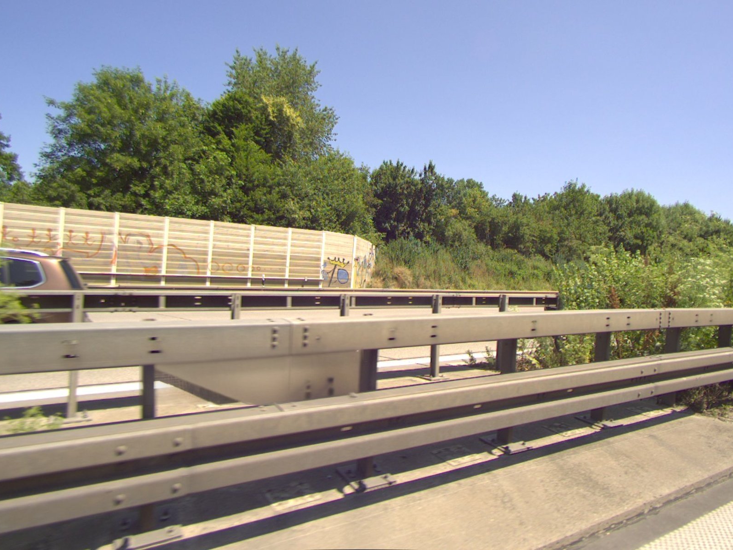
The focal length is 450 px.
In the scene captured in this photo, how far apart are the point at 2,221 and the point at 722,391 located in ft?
73.9

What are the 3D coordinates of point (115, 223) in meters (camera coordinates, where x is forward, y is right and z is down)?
(19.60, -10.94, -2.15)

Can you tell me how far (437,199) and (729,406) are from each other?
33.4 m

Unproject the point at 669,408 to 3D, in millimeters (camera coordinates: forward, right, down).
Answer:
(4909, 3293, 1394)

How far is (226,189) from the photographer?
23735 millimetres

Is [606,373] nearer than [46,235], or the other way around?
[606,373]

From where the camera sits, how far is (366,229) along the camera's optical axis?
33.2m

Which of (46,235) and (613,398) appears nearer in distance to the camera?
(613,398)

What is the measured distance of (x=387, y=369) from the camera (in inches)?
246

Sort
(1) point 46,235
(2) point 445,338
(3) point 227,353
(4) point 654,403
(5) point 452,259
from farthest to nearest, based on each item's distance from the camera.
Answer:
(5) point 452,259 → (1) point 46,235 → (4) point 654,403 → (2) point 445,338 → (3) point 227,353

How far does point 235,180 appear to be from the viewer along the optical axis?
25.6 m

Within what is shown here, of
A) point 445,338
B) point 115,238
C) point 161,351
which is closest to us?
point 161,351

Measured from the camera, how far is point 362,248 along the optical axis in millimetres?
29020

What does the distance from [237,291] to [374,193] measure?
1284 inches

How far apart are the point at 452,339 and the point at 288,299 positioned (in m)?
2.44

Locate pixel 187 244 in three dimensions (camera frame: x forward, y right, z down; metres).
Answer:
(21.18, -8.42, -1.37)

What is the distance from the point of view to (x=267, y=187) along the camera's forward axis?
2663 centimetres

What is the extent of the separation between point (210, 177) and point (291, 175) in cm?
491

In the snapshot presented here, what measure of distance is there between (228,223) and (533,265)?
28.7 meters

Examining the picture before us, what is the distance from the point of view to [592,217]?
5007cm

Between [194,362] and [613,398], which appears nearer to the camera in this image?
[194,362]

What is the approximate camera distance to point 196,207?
914 inches

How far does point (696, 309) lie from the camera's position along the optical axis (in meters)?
5.02
